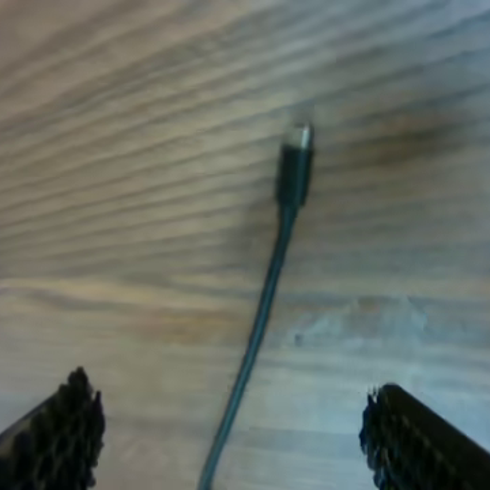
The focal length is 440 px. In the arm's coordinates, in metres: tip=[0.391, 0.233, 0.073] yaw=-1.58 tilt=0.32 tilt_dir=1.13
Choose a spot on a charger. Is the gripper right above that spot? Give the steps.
Charger: pixel (260, 316)
Where the gripper would land: (306, 278)
Gap right in the image: about -0.018 m
Gap up in the image: about -0.019 m
Image right, in the arm's axes = (cos(yaw), sin(yaw)) = (cos(-1.58), sin(-1.58)) = (-0.009, -1.000)
Image up, in the arm's axes = (-sin(yaw), cos(yaw)) = (1.000, -0.009)
Move = gap right * image right + gap up * image up = -0.018 * (-0.009, -1.000) + (-0.019) * (1.000, -0.009) = (-0.019, 0.018) m
Target = tip + move = (0.391, 0.233) + (-0.019, 0.018) = (0.372, 0.251) m
Distance to move = sqrt((-0.019)^2 + 0.018^2) = 0.026 m
Lined up (within 0.02 m)? 0.026 >= 0.02, so no
